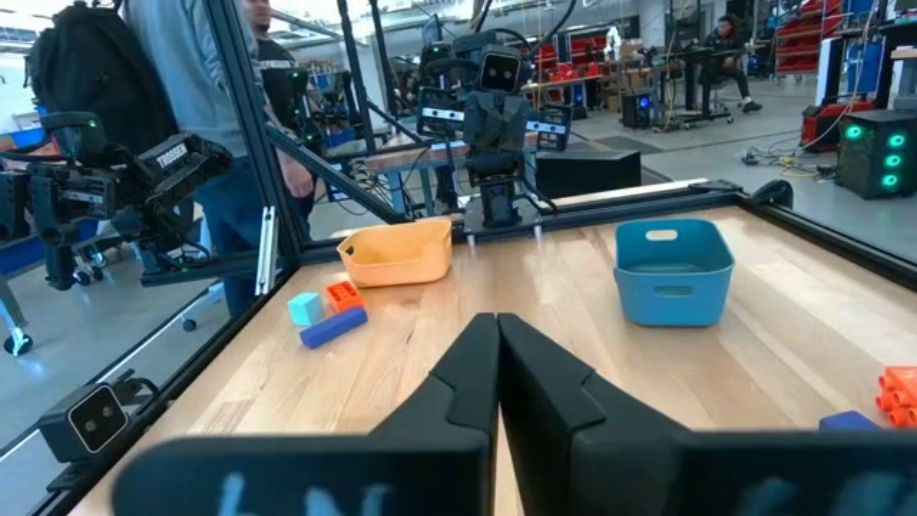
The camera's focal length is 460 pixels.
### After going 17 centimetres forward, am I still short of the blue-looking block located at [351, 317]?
yes

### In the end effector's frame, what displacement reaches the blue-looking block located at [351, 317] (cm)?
13.3 centimetres to the left, 20.0 centimetres down, 38.0 centimetres forward

